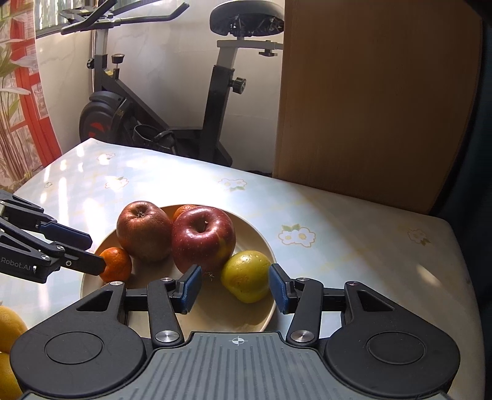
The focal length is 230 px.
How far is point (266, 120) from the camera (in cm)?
91.9
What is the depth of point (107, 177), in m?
0.376
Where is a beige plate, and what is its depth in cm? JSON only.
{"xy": [215, 314], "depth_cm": 19.3}
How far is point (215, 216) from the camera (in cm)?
20.4
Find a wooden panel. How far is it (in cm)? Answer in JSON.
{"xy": [369, 108], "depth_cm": 25.0}
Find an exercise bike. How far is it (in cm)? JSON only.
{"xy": [213, 113], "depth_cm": 68.0}
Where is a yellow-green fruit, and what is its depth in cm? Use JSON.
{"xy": [246, 275], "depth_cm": 18.0}
